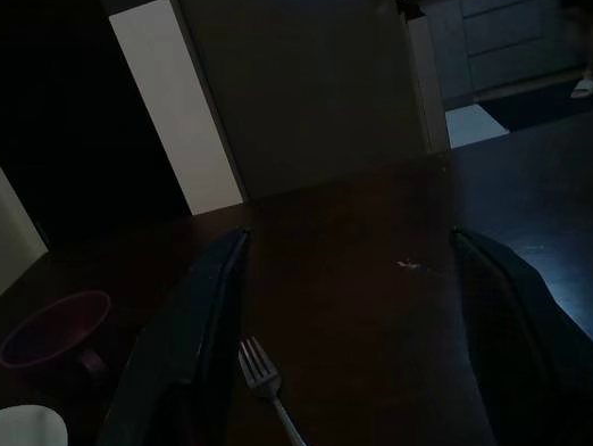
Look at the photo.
<question>For a two-finger grasp, how wide is the dark cup at pixel 51,361? Tell me briefly.</question>
<answer>The dark cup at pixel 51,361 has a width of 0.083 m.</answer>
